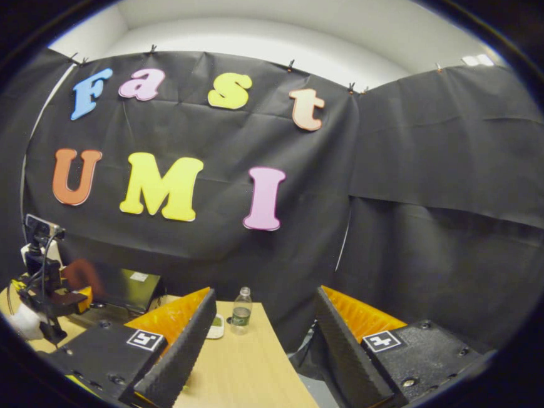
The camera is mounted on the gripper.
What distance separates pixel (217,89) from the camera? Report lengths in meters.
Depth: 0.822 meters.
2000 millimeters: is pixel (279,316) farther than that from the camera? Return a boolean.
false
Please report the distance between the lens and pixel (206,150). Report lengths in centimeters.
The depth is 83.1 centimeters.
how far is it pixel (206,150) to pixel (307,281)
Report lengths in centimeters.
Roughly 87.4 centimeters in a straight line.
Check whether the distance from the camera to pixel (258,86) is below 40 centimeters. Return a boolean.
false
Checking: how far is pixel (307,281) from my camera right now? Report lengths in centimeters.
It's 97.7 centimeters away.
